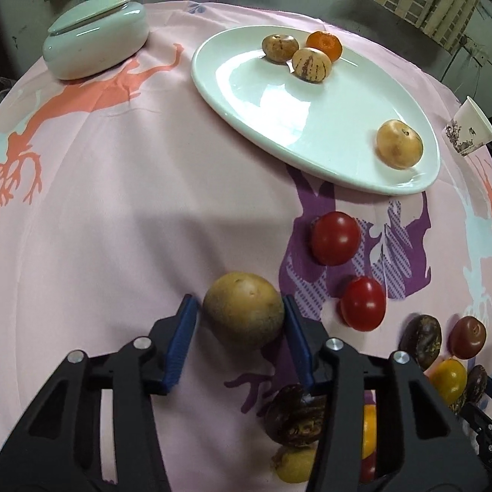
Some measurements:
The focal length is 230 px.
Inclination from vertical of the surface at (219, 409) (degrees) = 90
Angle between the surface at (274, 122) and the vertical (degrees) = 88
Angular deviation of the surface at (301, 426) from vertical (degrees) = 79
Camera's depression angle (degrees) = 72
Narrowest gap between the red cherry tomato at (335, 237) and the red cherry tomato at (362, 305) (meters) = 0.011
